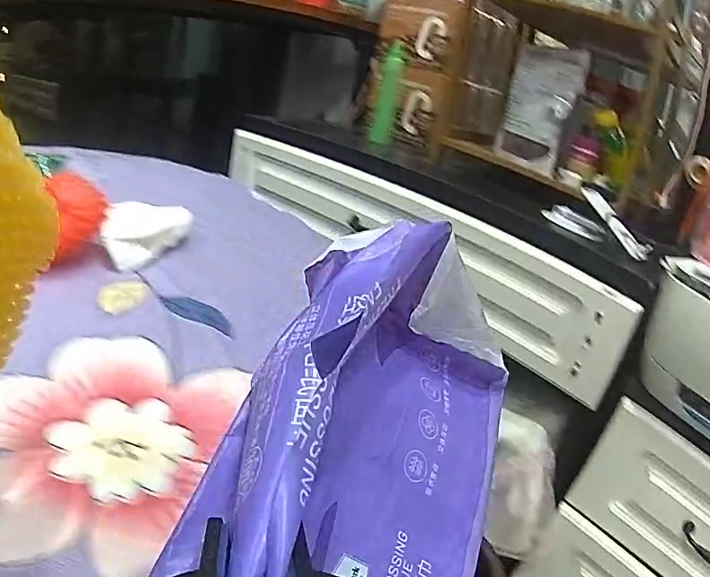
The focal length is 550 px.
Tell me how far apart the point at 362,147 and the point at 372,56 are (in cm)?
43.8

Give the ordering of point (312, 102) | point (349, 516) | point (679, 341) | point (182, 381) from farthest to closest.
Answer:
1. point (312, 102)
2. point (679, 341)
3. point (182, 381)
4. point (349, 516)

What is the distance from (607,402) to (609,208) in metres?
0.27

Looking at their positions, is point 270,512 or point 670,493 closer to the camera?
point 270,512

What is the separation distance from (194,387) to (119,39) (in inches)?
82.22

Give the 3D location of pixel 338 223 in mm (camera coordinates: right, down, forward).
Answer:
(-25, -107, 909)

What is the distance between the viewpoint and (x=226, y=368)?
0.29m

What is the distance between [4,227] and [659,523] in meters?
0.75

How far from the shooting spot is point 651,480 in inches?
23.84

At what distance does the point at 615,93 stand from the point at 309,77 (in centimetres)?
88.5

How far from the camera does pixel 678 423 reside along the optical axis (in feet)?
1.91

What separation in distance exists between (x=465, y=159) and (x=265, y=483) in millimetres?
994

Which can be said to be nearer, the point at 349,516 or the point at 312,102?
the point at 349,516

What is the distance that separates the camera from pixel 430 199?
31.38 inches

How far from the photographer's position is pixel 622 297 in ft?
2.04

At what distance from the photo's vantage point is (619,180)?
0.88 m

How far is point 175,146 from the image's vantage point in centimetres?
171.9

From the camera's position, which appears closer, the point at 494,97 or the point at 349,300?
the point at 349,300

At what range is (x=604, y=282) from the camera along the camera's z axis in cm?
64.2

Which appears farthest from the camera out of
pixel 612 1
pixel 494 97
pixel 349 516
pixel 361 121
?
pixel 361 121

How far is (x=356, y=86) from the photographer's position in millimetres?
1286

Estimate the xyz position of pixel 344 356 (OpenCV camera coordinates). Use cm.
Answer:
(-0.2, 1.6, 13.3)

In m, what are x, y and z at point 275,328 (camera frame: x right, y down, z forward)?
(-0.049, 0.025, 0.339)
